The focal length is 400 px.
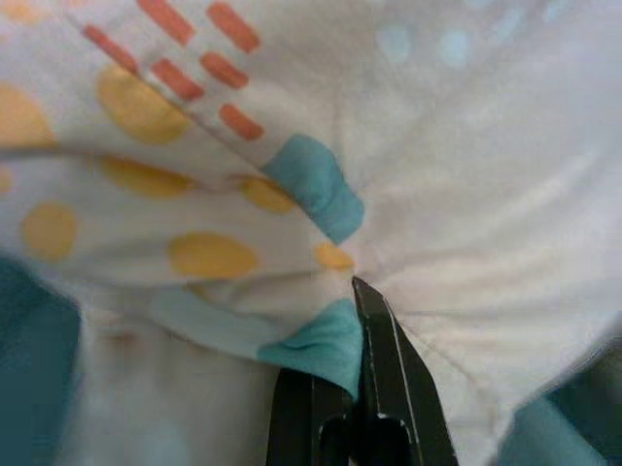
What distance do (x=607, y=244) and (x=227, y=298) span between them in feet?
0.344

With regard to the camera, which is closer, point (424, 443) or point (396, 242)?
point (424, 443)

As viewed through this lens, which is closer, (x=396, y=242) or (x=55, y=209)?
(x=55, y=209)

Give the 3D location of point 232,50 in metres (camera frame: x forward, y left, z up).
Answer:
(0.063, 0.013, 0.029)

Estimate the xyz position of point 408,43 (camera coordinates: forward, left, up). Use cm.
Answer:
(7.3, -1.8, 3.5)

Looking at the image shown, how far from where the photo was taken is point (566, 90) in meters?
0.093

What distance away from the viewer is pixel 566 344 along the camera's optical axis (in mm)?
111

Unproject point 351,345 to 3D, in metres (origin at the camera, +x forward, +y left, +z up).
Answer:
(0.074, -0.007, -0.021)

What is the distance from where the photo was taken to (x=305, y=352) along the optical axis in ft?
0.242

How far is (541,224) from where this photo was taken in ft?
0.342

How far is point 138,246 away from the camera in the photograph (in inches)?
2.75

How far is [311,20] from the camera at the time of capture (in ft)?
0.210

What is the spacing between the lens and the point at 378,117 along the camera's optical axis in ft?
0.257

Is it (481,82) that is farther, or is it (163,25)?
(481,82)

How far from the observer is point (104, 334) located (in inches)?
3.20

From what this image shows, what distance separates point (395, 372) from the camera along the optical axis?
0.072 meters

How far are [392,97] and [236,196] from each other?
0.036 metres

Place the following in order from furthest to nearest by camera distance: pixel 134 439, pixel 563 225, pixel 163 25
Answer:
pixel 563 225, pixel 134 439, pixel 163 25

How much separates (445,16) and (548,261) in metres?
0.072

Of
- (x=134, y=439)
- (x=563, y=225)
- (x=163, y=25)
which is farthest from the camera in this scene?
(x=563, y=225)

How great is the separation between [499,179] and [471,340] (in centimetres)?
4.3
